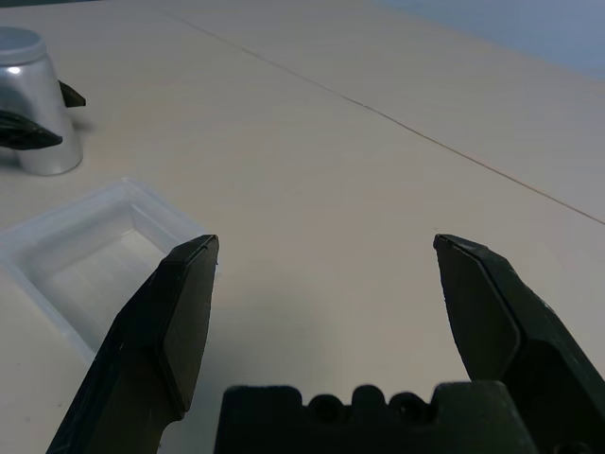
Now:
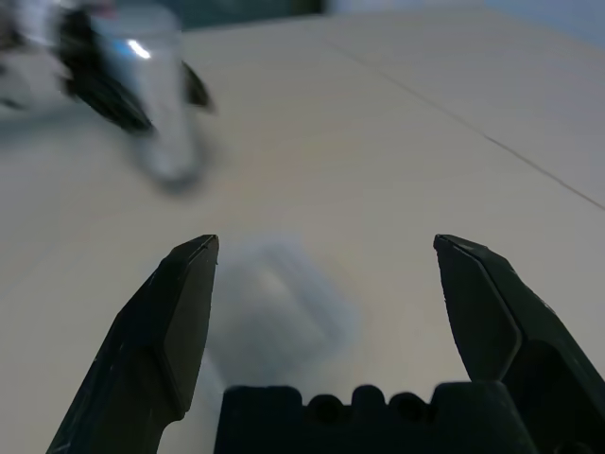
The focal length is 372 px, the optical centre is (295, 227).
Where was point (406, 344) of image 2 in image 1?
[274, 271]
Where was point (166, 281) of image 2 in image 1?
on the gripper
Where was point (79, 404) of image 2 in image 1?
on the gripper
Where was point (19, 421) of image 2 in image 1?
out of view
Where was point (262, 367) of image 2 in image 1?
hidden
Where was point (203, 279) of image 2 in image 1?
on the gripper
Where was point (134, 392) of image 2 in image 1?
on the gripper
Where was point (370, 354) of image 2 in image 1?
[238, 286]
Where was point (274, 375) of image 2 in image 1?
hidden
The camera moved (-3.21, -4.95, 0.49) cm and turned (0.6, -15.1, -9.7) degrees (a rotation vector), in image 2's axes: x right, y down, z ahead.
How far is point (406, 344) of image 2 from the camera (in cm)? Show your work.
Same point in image 1: (274, 271)
Lens distortion: small
Corrected for the turn = (274, 271) rotated by (-0.6, 15.1, 9.7) degrees = (365, 280)
Shift in y = 280 − 344 = -64 px
Pixels from centre = 280 − 227 = 53 px
Depth = (focal length × move down − pixels from centre × move ahead) ÷ shift = (372 × (-4.95) − 53 × 0.49) ÷ (-64) = (-1841.4 − 25.97) ÷ (-64) = -1867.37 ÷ (-64) = 29.2 cm
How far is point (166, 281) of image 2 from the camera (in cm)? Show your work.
Same point in image 1: it moves with the camera, so can't triangulate
Estimated depth ≈ 9.5 cm
